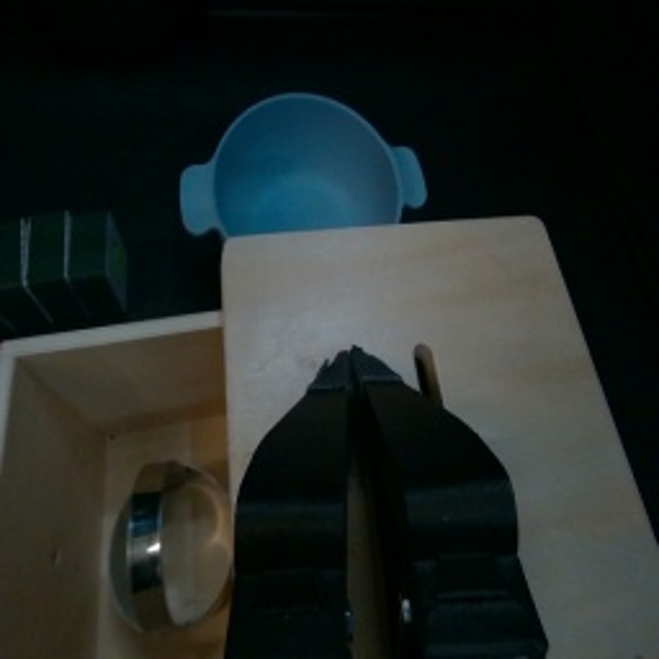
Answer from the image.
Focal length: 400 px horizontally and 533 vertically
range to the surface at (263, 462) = 8.0 cm
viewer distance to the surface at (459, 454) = 7.9 cm
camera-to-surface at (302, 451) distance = 8.3 cm
